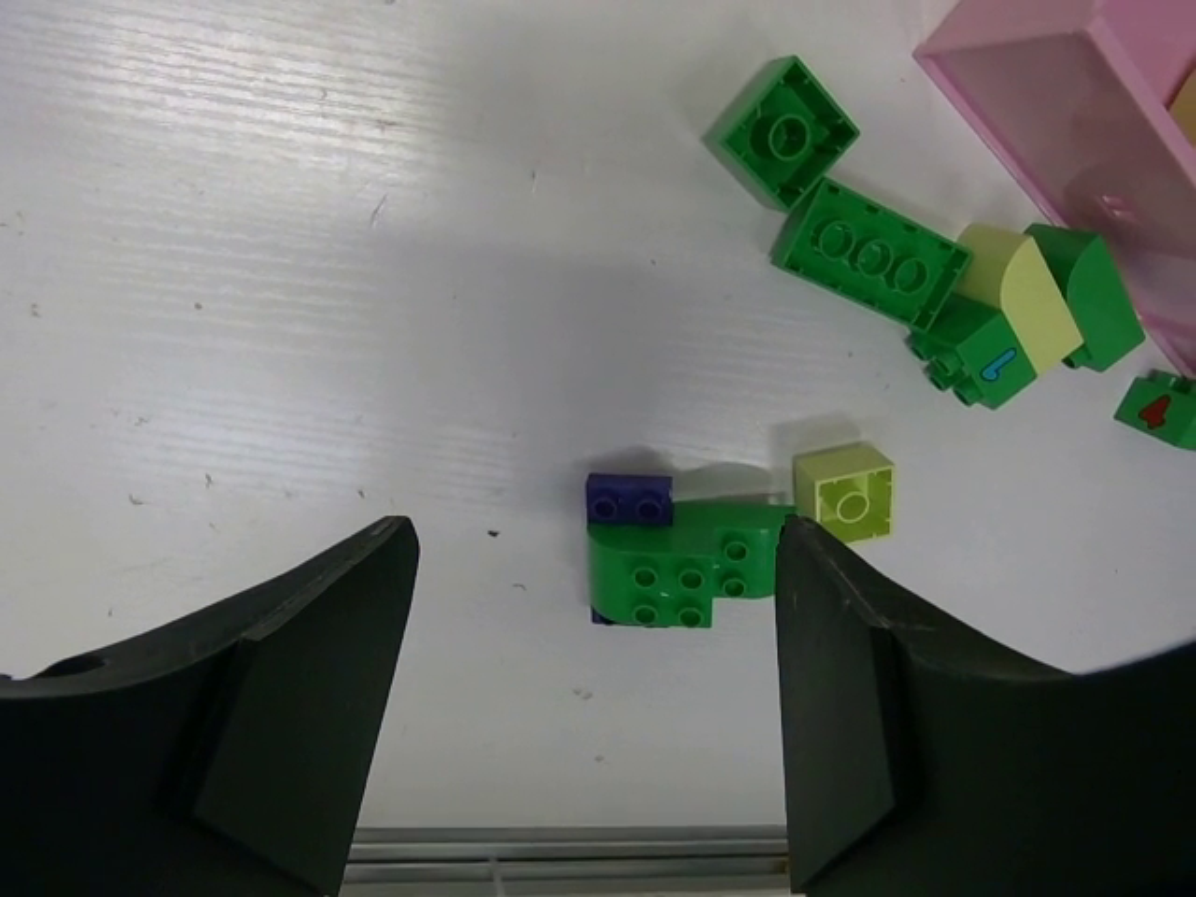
To centre the studded green brick at (782, 135) in a zoomed-in view, which direction should the image itself be dragged, left or right? -> left
From the camera's perspective, is 'to the right of the green curved brick at (1077, 256)' a wrong description of where the studded green brick at (782, 135) is? -> yes
Dragging the mouse pointer from the green curved brick at (1077, 256) to the dark blue brick at (621, 499) in this image, which way would it move, left or right? -> left
